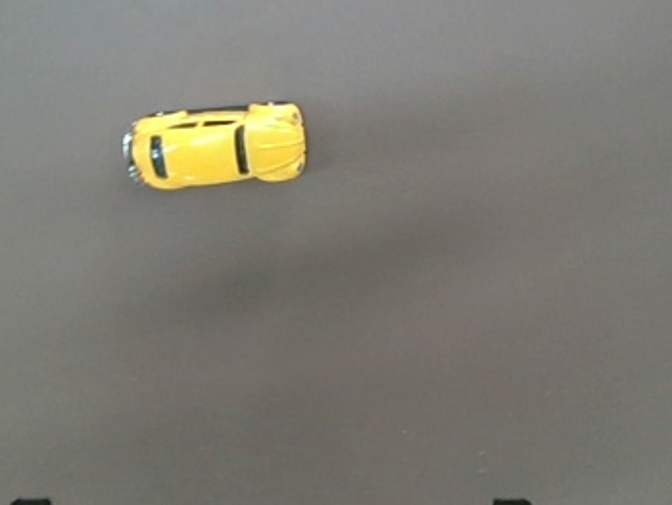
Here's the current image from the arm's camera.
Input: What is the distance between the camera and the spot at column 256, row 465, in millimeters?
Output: 549 mm
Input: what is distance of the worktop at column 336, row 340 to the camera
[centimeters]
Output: 52 cm
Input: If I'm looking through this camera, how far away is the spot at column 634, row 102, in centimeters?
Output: 48 cm
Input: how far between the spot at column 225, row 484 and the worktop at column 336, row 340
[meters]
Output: 0.14 m
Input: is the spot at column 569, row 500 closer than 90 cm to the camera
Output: Yes
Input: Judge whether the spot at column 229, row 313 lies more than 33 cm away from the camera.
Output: Yes
